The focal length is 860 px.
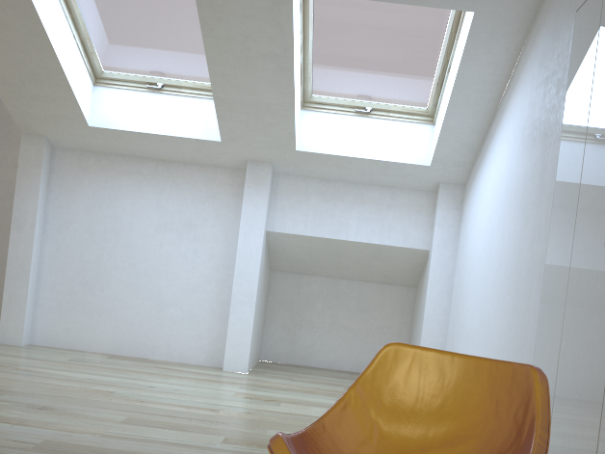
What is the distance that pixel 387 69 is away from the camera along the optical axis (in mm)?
6263

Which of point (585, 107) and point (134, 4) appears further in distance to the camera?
point (134, 4)

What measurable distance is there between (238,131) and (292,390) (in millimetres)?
2000

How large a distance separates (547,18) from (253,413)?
279 centimetres

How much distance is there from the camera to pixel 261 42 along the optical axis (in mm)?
5525

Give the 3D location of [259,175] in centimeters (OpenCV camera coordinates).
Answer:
(-35, -41, 696)

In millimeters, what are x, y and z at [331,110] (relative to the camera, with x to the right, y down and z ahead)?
(230, -903, 6725)

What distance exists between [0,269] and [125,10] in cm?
318

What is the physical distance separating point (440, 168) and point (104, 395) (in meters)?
3.12

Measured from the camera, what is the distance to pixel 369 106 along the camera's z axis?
6686 millimetres

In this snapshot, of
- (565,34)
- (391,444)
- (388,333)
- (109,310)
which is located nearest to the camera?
(391,444)

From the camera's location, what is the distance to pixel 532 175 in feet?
14.8

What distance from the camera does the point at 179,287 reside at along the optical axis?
7.11 m

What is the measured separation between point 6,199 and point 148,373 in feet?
9.14

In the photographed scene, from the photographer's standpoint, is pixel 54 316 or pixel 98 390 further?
pixel 54 316

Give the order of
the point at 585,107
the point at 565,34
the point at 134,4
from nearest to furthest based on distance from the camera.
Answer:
the point at 585,107 → the point at 565,34 → the point at 134,4

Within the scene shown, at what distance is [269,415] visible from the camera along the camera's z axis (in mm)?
5086

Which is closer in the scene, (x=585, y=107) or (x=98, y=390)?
(x=585, y=107)

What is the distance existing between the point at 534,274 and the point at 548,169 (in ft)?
1.69

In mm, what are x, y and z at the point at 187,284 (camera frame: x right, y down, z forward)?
(-955, 482, 7108)

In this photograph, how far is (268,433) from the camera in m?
4.56

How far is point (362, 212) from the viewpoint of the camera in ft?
23.2

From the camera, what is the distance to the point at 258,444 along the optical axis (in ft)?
13.9
